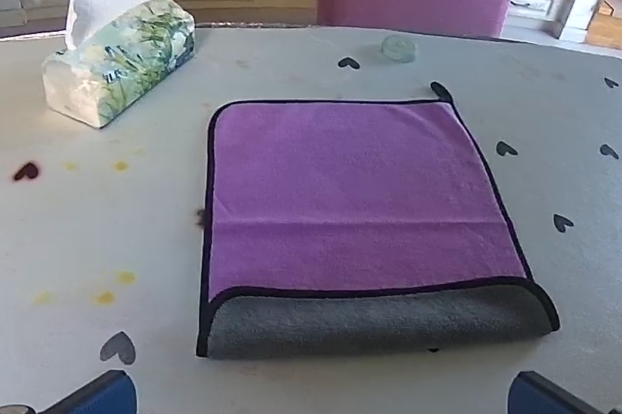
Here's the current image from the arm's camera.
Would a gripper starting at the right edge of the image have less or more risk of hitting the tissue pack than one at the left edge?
less
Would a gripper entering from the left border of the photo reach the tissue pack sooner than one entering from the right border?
yes
